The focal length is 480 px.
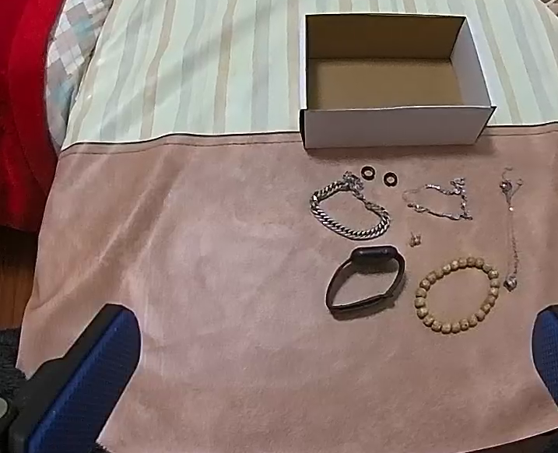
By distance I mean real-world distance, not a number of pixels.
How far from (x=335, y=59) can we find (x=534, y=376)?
0.39 m

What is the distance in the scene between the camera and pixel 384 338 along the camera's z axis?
39.9cm

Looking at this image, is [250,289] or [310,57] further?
[310,57]

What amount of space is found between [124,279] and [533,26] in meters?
0.56

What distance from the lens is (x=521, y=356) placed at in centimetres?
38.0

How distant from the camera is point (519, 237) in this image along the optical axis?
420 mm

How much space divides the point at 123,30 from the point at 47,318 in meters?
0.35

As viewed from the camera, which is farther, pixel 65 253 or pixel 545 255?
pixel 65 253

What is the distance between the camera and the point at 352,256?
1.371 ft

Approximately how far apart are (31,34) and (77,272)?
0.29 m

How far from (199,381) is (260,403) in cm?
5.5

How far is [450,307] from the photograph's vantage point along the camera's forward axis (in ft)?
1.32

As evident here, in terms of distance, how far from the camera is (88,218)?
45.4cm

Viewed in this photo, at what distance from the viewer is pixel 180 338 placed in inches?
16.17

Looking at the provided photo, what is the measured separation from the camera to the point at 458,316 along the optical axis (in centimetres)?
40.0

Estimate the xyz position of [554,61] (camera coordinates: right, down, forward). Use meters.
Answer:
(0.333, -0.195, 0.484)

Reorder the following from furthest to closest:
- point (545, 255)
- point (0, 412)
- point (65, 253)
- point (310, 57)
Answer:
point (310, 57), point (65, 253), point (545, 255), point (0, 412)

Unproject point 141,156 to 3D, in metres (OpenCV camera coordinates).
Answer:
(-0.143, -0.069, 0.473)

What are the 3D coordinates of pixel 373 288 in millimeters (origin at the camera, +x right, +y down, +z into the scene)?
(82, 56, 416)

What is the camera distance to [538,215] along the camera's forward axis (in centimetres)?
42.5

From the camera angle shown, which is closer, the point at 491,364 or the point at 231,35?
the point at 491,364

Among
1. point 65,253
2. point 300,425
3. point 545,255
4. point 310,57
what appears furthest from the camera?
point 310,57

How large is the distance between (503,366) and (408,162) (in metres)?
0.22
